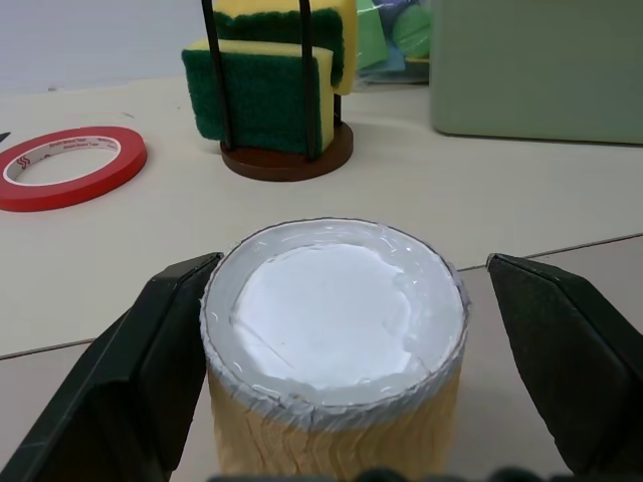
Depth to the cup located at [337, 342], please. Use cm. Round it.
About 7 centimeters
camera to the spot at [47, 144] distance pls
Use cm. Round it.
About 32 centimeters
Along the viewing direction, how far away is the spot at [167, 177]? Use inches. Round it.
About 12 inches
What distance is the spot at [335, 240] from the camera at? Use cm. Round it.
About 9 centimeters
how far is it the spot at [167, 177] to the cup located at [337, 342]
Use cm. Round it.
About 26 centimeters
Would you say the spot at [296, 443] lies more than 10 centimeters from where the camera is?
Nope
